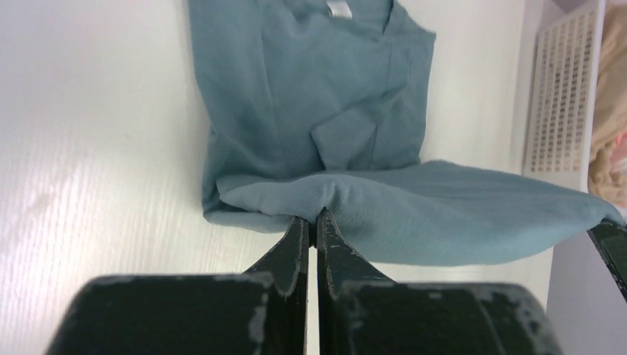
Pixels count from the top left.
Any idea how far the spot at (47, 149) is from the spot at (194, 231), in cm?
12.6 cm
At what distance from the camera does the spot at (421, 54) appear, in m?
0.427 m
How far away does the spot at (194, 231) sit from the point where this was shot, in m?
0.293 m
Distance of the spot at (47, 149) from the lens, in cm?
23.9 cm
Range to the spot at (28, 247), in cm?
23.6 cm
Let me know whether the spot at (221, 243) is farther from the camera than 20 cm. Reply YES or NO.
YES
